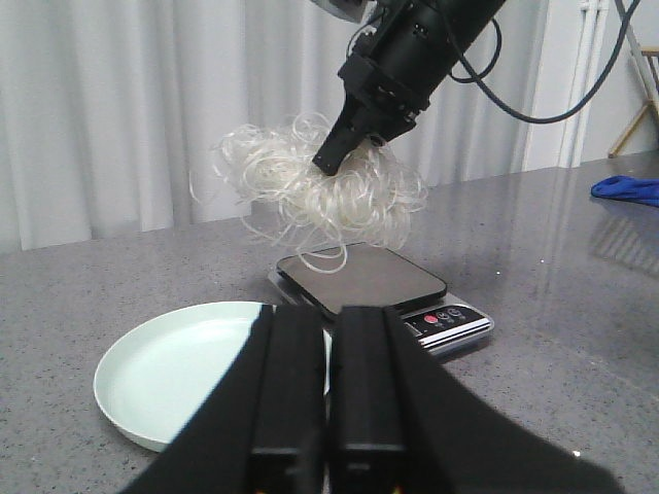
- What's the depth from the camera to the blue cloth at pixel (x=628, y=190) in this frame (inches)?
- That's 36.8 in.
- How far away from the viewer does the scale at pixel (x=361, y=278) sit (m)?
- 0.512 m, roughly.
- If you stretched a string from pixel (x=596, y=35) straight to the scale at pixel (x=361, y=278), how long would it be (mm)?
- I'd say 907 mm.
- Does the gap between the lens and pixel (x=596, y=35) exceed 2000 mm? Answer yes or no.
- No.
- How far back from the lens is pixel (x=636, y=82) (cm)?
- Its depth is about 126.2 cm.
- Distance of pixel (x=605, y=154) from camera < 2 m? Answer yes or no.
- Yes.
